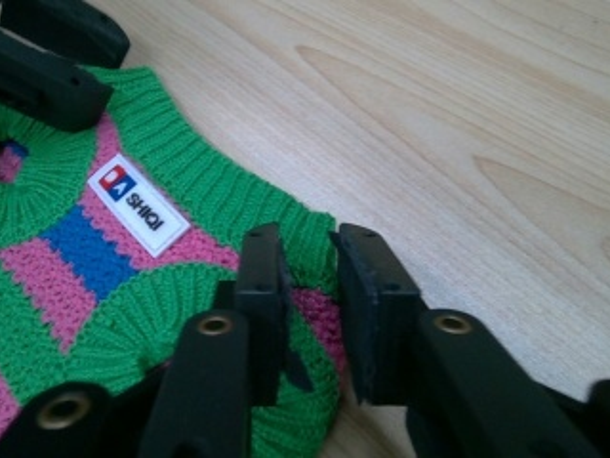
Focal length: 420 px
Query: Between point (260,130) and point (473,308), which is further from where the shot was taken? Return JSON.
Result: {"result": "point (260,130)"}
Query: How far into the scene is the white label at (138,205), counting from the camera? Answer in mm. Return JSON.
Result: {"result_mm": 122}
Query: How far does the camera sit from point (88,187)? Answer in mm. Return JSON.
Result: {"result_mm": 127}
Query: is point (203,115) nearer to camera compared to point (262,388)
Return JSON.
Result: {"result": false}
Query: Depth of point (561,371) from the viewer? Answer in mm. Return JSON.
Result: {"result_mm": 104}
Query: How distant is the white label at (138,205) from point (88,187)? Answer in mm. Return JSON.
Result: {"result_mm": 20}
